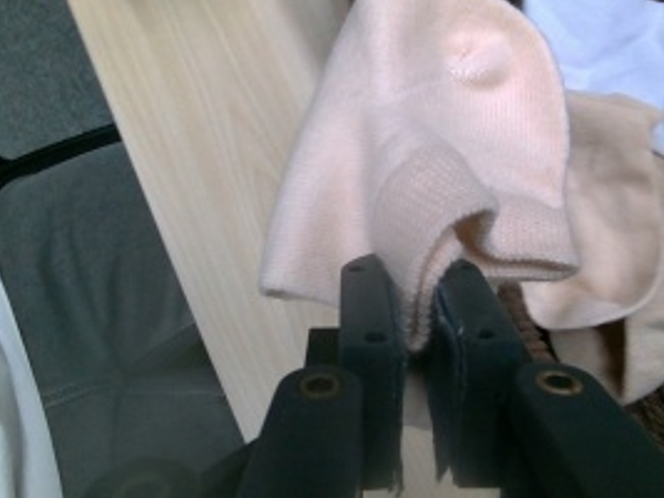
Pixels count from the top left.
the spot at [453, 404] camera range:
8 cm
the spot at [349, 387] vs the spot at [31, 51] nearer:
the spot at [349, 387]
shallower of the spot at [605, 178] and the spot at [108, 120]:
the spot at [605, 178]
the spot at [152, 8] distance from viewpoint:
35 cm
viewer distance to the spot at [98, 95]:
111 cm
